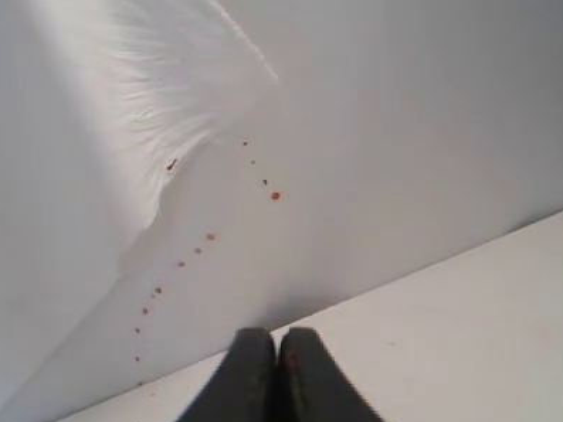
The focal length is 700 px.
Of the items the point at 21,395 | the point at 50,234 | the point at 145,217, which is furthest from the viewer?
the point at 21,395

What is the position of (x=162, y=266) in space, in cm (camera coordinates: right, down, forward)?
(-12.8, 6.0, 74.5)

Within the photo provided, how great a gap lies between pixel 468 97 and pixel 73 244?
42.5 cm

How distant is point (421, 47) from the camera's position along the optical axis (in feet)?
2.202

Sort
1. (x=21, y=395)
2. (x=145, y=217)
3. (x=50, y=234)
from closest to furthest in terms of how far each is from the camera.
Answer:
(x=145, y=217) → (x=50, y=234) → (x=21, y=395)

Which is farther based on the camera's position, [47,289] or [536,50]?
[47,289]

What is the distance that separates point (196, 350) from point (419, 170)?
1.029 ft

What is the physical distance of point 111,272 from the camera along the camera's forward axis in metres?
0.731

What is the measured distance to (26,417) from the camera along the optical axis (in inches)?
31.54

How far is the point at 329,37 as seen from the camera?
667 mm

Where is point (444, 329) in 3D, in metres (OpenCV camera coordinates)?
(0.142, 0.103, 0.611)

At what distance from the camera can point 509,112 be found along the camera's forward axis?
27.23 inches

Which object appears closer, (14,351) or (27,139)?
(27,139)

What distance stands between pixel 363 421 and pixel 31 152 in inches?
25.89

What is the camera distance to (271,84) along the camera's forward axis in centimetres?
67.8

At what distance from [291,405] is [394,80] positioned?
619mm

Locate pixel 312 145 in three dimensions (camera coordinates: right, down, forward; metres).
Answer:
(0.031, -0.067, 0.706)

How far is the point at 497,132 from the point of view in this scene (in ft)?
2.292

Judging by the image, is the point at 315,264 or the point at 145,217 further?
the point at 315,264

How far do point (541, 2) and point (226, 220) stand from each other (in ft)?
1.204

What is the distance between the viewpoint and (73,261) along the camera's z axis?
0.728 meters

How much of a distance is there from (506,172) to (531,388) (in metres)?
0.281

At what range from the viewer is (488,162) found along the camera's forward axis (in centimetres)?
70.9
